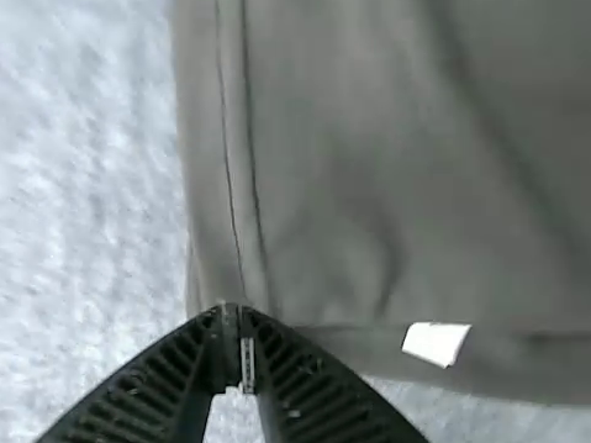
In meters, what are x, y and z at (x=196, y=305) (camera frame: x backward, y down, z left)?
(-0.164, 0.025, 0.029)

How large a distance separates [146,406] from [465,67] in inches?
4.59

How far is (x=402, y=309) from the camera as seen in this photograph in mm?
164

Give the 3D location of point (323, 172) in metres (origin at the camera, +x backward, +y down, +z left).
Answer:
(-0.156, -0.014, -0.008)

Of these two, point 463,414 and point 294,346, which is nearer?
point 294,346

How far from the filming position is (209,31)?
146 mm

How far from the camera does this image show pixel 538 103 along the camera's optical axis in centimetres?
15.6

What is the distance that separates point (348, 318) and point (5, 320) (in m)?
0.102

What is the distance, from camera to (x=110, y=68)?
14.7 cm

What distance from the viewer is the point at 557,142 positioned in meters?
0.159

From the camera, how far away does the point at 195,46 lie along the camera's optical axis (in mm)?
147

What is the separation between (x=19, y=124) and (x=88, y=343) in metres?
0.067

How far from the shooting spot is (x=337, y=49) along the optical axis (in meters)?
0.149

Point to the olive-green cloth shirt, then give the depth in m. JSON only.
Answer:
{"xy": [412, 126], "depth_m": 0.155}

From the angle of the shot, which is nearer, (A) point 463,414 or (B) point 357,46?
(B) point 357,46

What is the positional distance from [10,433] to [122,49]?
12.5 cm

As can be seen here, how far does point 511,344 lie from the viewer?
16.6cm
